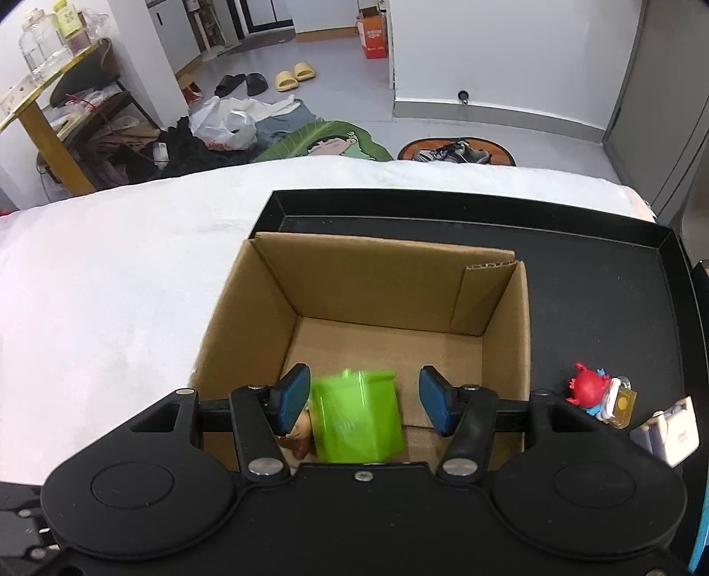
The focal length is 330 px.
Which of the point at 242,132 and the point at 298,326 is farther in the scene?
the point at 242,132

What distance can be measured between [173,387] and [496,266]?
0.271m

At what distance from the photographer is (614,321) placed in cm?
22.4

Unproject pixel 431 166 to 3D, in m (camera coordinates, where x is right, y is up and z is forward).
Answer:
(0.074, 0.139, 0.339)

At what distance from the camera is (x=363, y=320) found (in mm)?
240

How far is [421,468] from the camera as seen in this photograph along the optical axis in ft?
0.187

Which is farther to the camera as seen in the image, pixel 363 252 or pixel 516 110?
pixel 516 110

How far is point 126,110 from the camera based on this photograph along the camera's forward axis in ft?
3.586

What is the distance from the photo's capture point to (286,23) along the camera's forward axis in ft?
6.911

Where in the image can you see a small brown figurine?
(299, 437)

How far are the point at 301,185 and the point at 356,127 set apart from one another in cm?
97.5

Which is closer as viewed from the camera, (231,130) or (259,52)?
(231,130)

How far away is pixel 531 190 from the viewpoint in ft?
1.004

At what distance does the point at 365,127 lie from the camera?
1188mm

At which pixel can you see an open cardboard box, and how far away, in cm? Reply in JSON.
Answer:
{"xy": [390, 270], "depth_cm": 18.2}

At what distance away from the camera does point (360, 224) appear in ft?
1.020

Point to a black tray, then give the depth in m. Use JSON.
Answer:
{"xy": [598, 284], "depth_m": 0.242}

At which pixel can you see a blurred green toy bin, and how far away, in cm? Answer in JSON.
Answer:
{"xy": [357, 417], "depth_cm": 15.7}

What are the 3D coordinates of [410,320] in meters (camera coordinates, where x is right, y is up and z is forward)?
(0.032, -0.019, 0.227)

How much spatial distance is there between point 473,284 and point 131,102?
167.9 centimetres

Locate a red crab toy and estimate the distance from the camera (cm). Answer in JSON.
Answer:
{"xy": [587, 390], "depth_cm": 18.3}

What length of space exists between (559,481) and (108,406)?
1.181 ft
